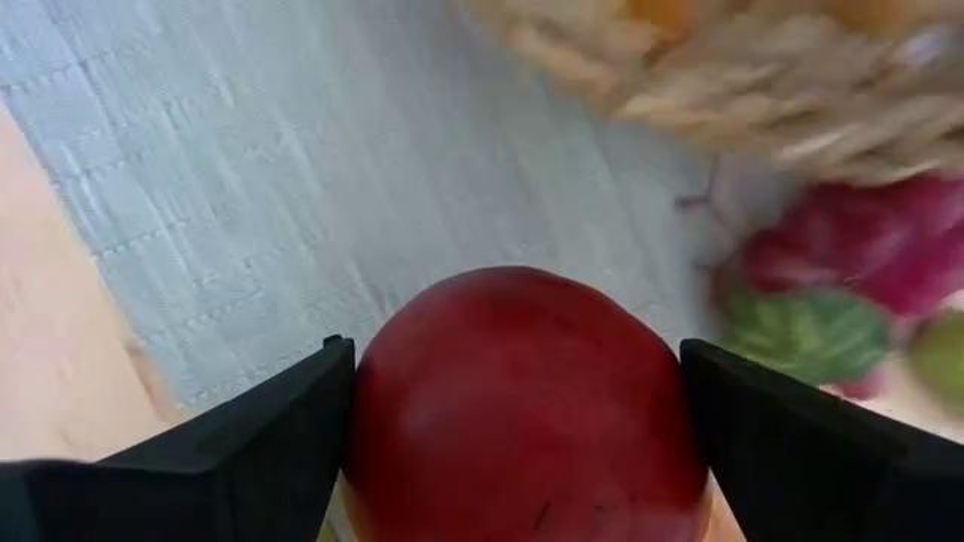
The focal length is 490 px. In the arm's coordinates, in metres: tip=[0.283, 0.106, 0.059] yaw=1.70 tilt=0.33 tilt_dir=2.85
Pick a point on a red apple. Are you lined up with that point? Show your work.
Red apple: at (520, 393)
Going straight down, the gripper lands at: (526, 358)
Error right in the picture ≈ -0.007 m
Error up in the picture ≈ 0.000 m
Picture right, in the arm's axes = (cos(yaw), sin(yaw)) = (cos(1.70), sin(1.70)) = (-0.129, 0.992)
Picture up, in the arm's axes = (-sin(yaw), cos(yaw)) = (-0.992, -0.129)
Move = error right * picture right + error up * picture up = -0.007 * (-0.129, 0.992) + 0.000 * (-0.992, -0.129) = (0.001, -0.007) m
New position = tip + move = (0.283, 0.106) + (0.001, -0.007) = (0.284, 0.099) m
Distance to move = sqrt(0.001^2 + (-0.007)^2) = 0.007 m
Lined up (within 0.02 m)? 0.007 < 0.02, so yes
